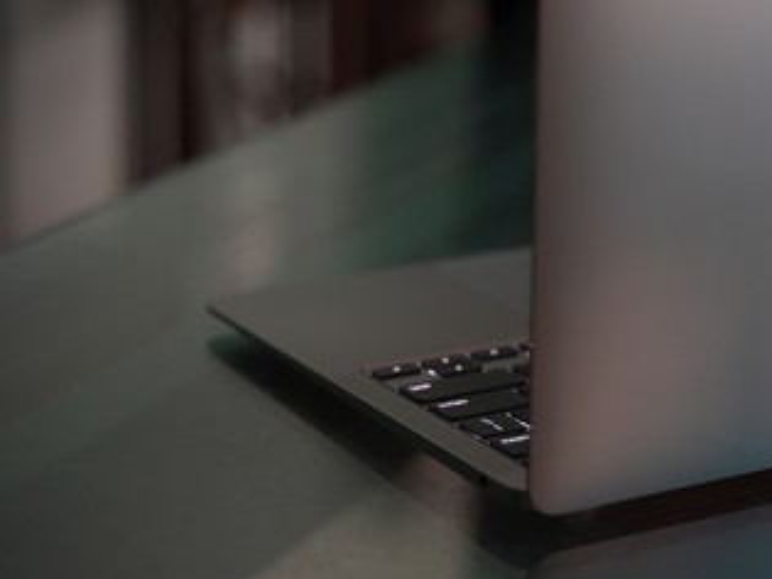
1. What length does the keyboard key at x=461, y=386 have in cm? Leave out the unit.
4.3
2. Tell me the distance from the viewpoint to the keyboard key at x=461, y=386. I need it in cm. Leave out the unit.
105.1
